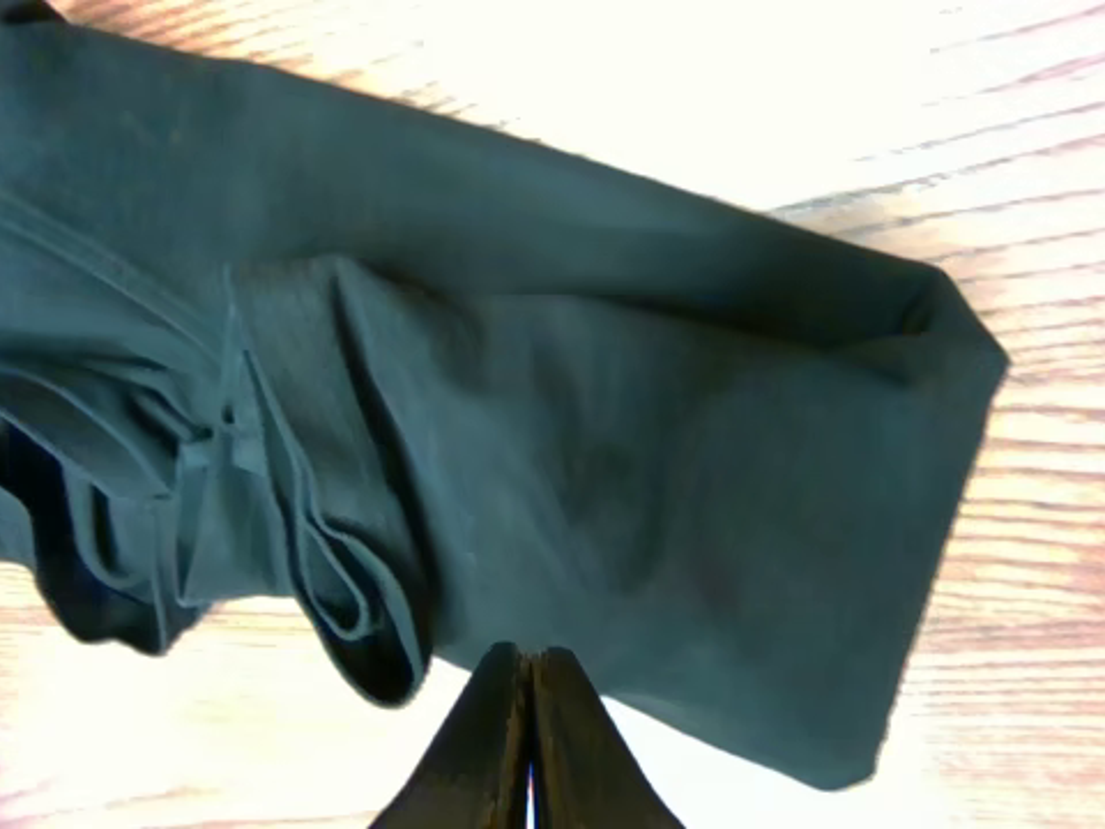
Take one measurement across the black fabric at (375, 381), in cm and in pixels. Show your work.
Actual size ~ 14.4 cm
Endpoints: (310, 614), (449, 120)
Size in pixels = sqrt((449 - 310)**2 + (614 - 120)**2) = 513 px
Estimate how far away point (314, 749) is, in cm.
31.0
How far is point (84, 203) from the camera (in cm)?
22.0
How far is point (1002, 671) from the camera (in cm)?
22.1
